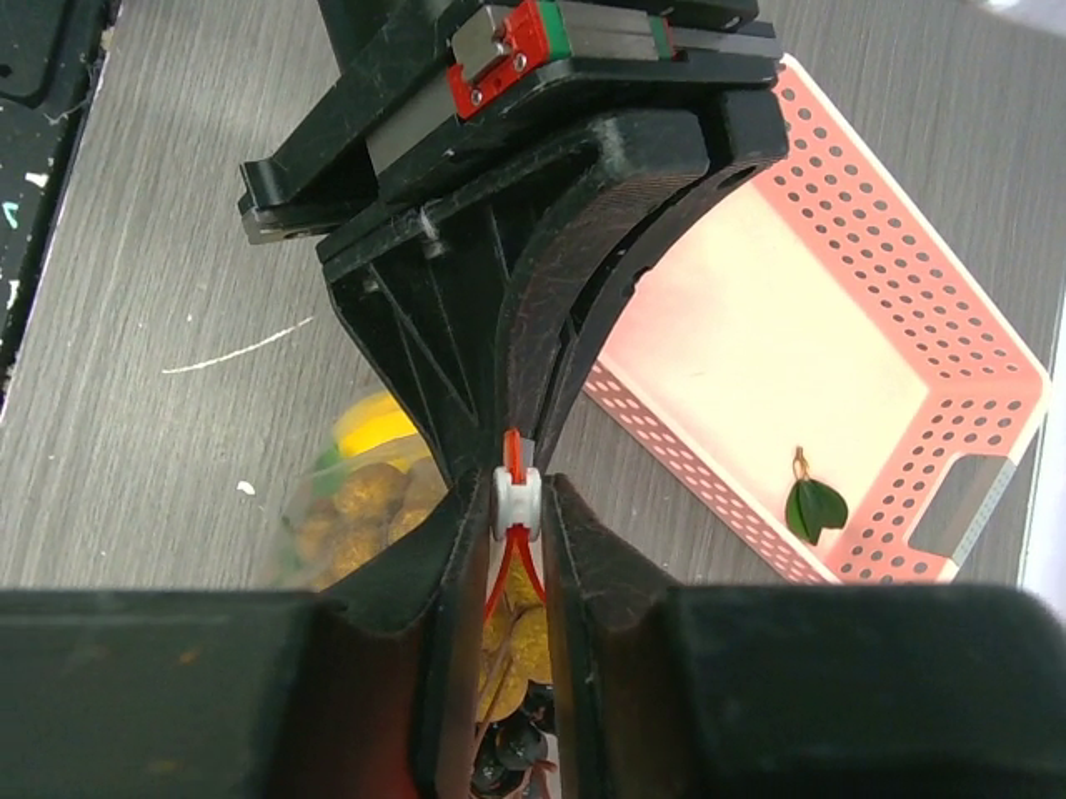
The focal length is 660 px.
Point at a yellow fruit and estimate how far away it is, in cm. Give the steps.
Pixel: (530, 653)
Endpoints: (527, 611), (533, 679)
Size in the image = √((533 − 527)² + (679 − 611)²) = 68 px
True size ≈ 2.0 cm
Depth = focal length × true size / size in the image = 660 × 2.0 / 68 = 19.4 cm
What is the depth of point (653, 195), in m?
0.103
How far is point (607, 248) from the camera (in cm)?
11.9
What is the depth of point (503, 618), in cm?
19.9
